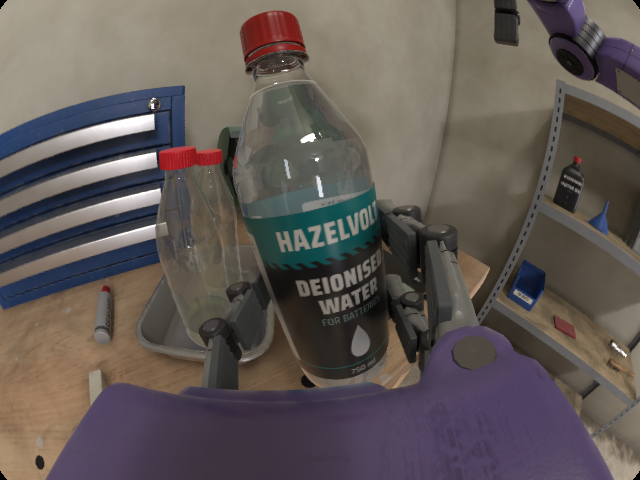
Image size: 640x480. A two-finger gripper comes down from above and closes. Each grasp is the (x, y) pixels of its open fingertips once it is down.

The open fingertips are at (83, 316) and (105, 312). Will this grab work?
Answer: No

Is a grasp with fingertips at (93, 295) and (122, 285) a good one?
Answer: No

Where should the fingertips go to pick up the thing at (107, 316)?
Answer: [[92, 317], [121, 310]]

